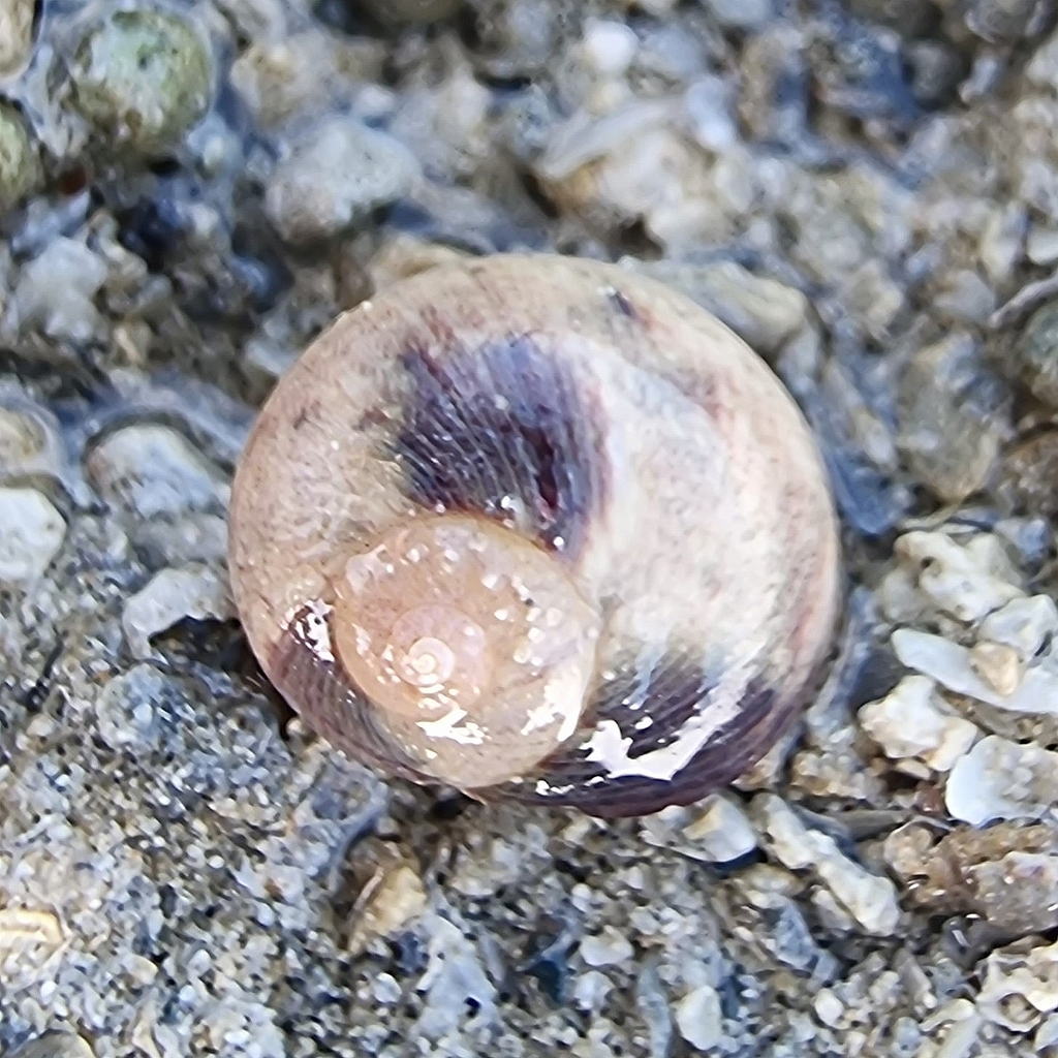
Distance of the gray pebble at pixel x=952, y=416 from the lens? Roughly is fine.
Approx. 51mm.

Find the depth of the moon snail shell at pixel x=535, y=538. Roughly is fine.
Approx. 44mm.

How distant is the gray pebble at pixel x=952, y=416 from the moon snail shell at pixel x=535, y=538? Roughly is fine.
Approx. 12mm.

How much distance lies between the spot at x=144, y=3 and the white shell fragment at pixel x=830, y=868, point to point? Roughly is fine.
Approx. 25mm.

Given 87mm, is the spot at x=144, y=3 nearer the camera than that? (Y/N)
Y.

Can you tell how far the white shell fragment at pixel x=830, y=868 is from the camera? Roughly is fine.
Approx. 48mm.

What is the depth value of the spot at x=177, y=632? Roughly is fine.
Approx. 50mm.

